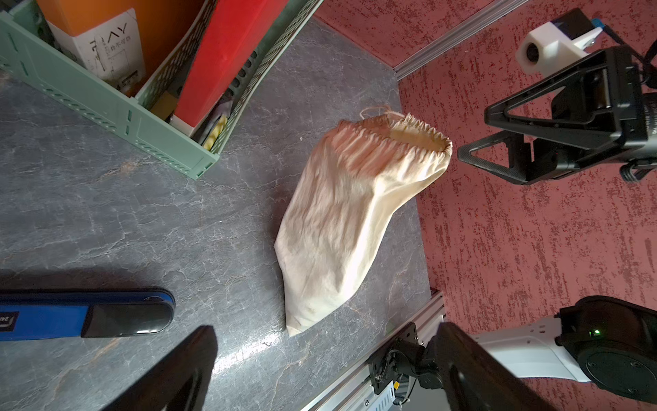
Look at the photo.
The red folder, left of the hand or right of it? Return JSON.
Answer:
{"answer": "left"}
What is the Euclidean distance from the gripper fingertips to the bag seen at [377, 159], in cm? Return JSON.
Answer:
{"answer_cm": 16.0}
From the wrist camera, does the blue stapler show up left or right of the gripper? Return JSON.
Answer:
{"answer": "left"}
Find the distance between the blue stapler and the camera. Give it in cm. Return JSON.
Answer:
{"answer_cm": 19.3}
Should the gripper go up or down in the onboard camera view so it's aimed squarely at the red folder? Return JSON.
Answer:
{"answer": "up"}
